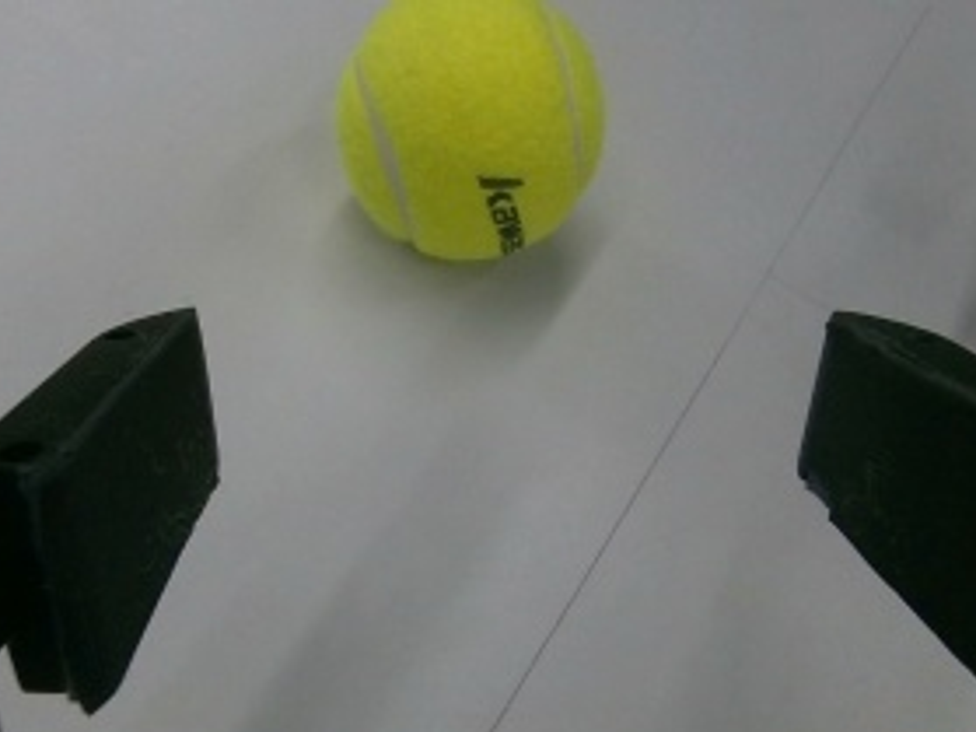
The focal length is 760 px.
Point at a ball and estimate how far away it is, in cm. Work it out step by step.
Position in the image: (474, 120)
Opposite edges: (337, 131), (603, 131)
Apparent size = 603 − 337 = 266 px
Actual size ≈ 6.3 cm
Distance from the camera = focal length × actual size ÷ apparent size = 760 × 6.3 ÷ 266 = 18.0 cm
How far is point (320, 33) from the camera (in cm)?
25.2
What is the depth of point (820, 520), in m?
0.19
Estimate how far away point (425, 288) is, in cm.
20.5
